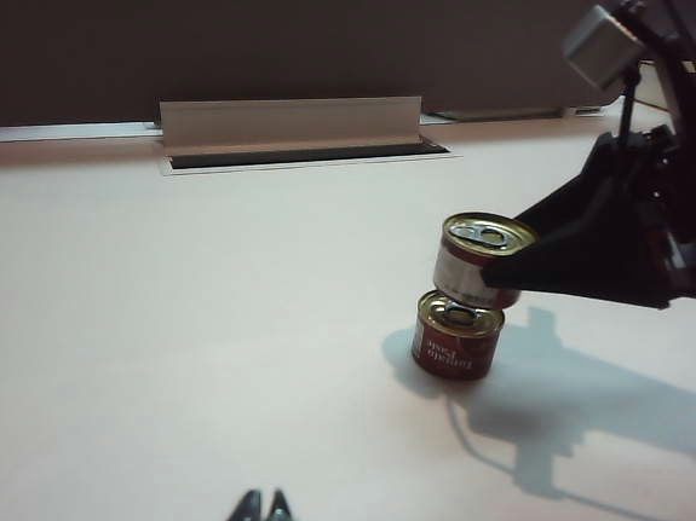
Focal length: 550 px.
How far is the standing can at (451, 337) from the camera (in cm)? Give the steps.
True size ≈ 5.0 cm
Opposite edges: (415, 326), (494, 351)
Size in pixels = √((494 - 415)² + (351 - 326)²) = 83 px
Depth = focal length × true size / size in pixels = 550 × 5.0 / 83 = 33.1 cm
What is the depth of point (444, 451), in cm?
29.8
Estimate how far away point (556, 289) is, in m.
0.28
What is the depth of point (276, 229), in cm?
52.5
